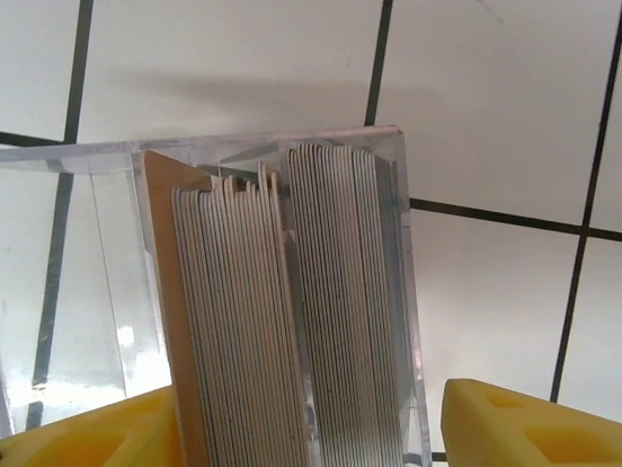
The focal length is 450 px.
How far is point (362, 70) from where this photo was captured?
162mm

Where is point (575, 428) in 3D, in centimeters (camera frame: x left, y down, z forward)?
(-4.2, 3.1, 6.9)

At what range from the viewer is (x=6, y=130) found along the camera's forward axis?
0.141m

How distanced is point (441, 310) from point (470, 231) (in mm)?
33

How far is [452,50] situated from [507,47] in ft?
0.077

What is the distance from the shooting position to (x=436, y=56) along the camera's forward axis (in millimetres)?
167

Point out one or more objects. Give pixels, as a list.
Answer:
- clear acrylic tray (32, 258)
- brown divider (165, 248)
- credit cards (292, 326)

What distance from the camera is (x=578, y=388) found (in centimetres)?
18.9

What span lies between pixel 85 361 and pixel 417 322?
0.120m

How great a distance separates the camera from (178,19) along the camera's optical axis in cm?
14.9

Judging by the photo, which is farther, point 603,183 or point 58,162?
point 603,183

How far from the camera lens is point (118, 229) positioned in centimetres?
15.0

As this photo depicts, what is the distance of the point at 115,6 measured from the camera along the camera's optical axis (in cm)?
14.5

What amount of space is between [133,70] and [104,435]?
0.118 meters

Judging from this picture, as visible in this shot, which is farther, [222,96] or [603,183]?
[603,183]

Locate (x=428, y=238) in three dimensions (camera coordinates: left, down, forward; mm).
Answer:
(-45, 2, 171)

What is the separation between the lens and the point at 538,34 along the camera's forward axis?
0.570 feet

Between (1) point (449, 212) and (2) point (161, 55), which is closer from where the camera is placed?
(2) point (161, 55)
